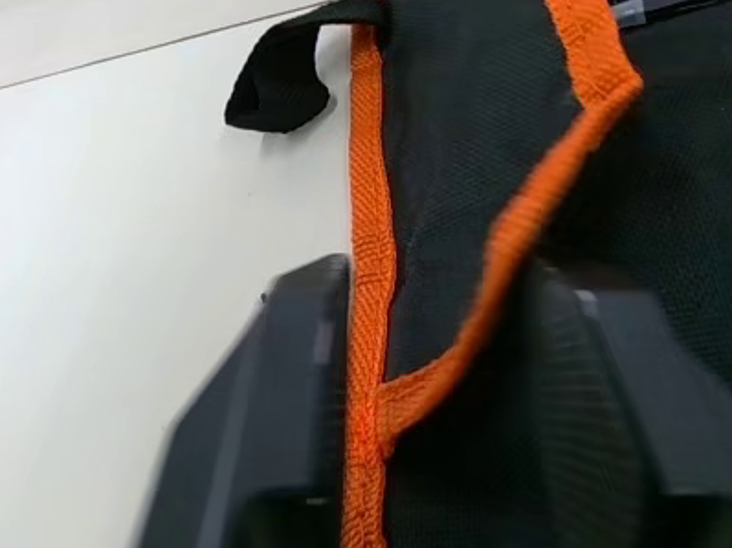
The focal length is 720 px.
Say the depth of the spot at pixel 560,261.
A) 2.2in
B) 3.7in
B
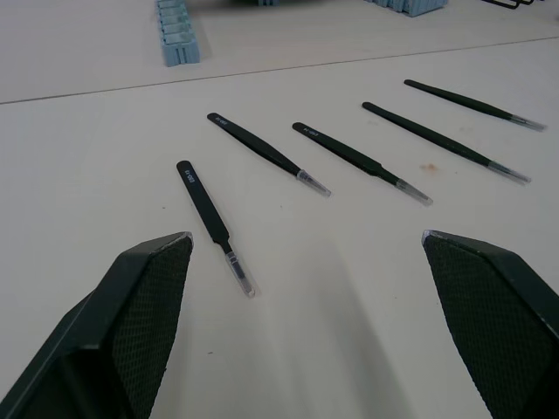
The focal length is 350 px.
Say the depth of the spot at pixel 258,403.
A) 2.6in
B) 4.4in
B
